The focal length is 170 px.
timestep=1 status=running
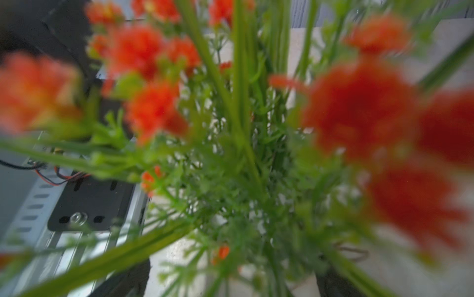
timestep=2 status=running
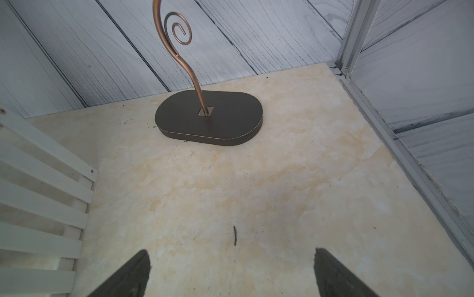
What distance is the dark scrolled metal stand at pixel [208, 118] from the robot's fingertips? 9.3 in
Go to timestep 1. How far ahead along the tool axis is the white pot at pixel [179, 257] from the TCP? 1.3 in
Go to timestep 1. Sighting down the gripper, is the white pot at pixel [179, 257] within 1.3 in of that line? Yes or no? No
